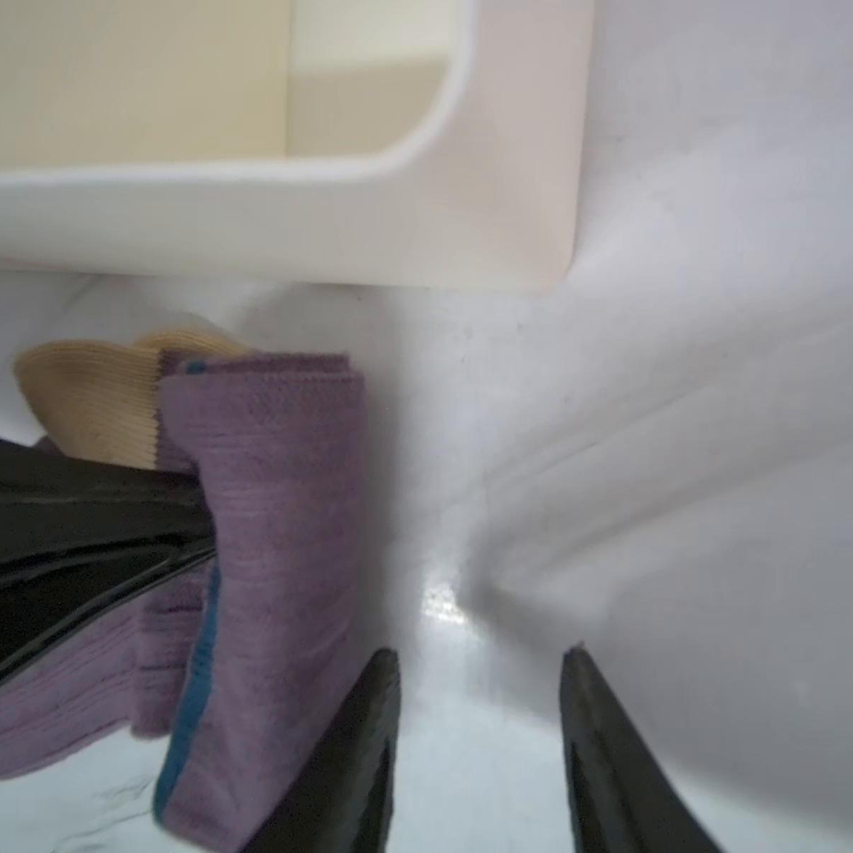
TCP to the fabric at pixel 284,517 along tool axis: 0.008 meters
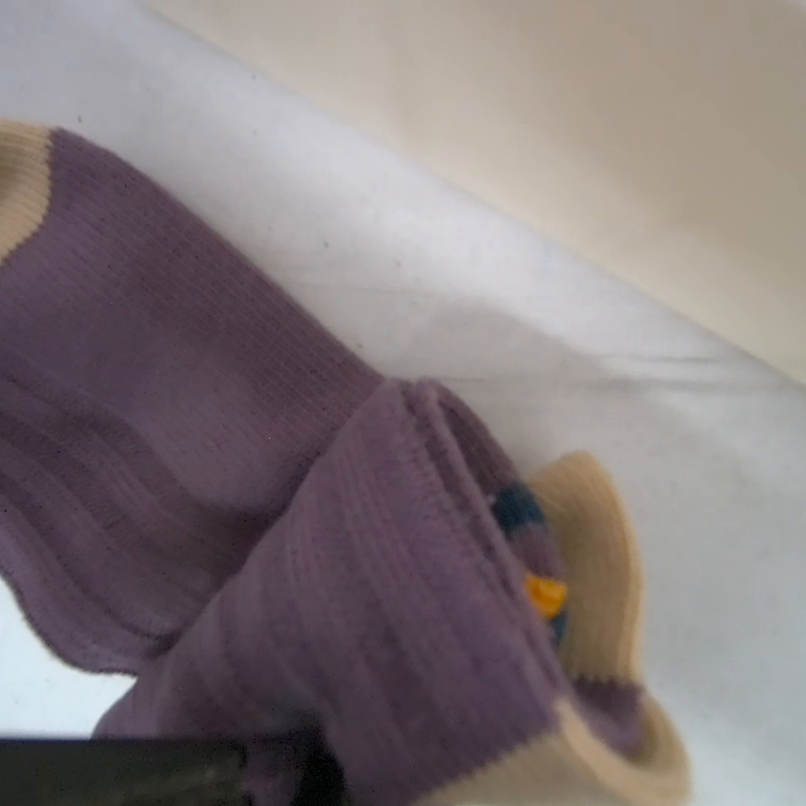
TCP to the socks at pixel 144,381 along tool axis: 0.035 meters
